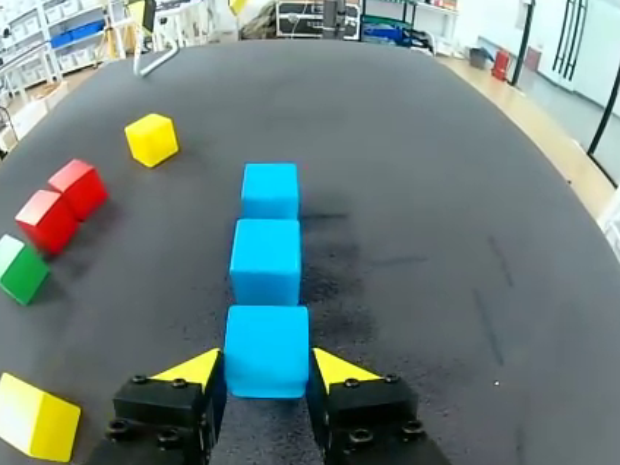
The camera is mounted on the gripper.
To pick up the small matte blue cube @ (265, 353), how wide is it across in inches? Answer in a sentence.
The small matte blue cube @ (265, 353) measures 1.2 inches across.
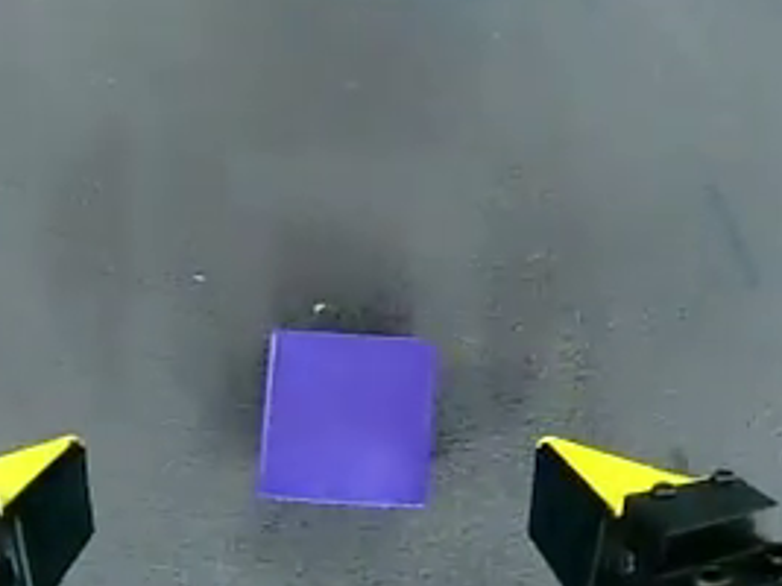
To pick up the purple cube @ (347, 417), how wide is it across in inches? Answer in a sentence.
The purple cube @ (347, 417) measures 1.2 inches across.
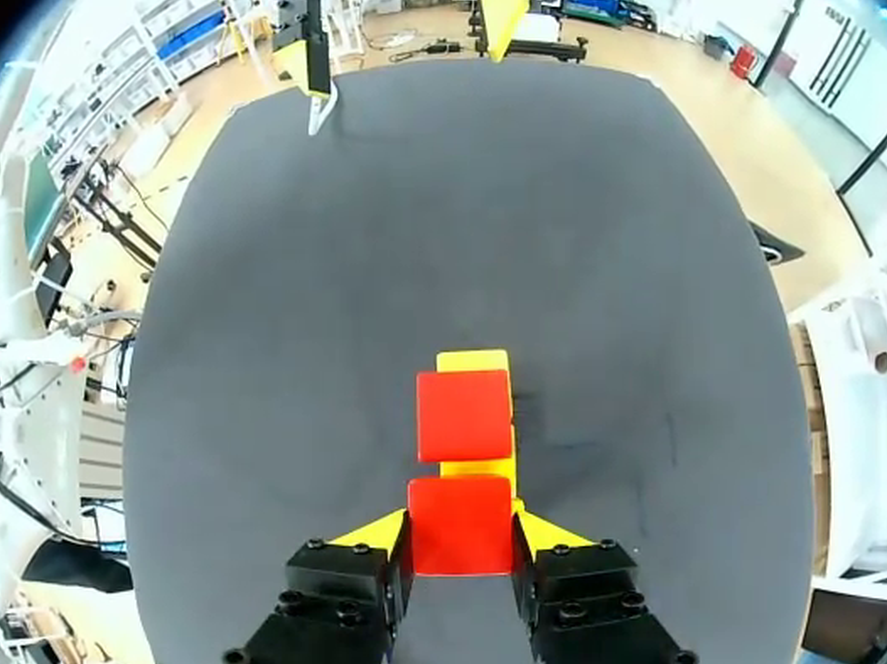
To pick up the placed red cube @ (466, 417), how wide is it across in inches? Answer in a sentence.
The placed red cube @ (466, 417) measures 1.2 inches across.
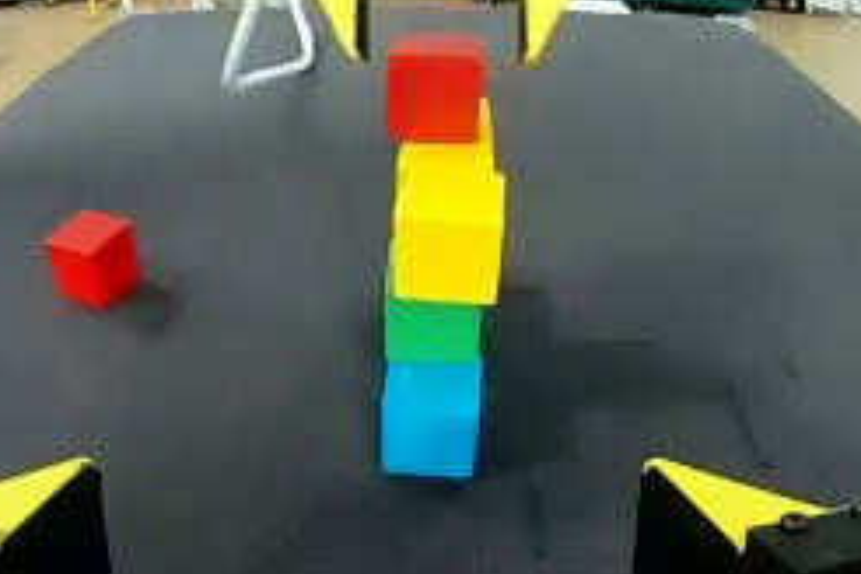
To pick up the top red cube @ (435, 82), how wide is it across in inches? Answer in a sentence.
The top red cube @ (435, 82) measures 1.2 inches across.
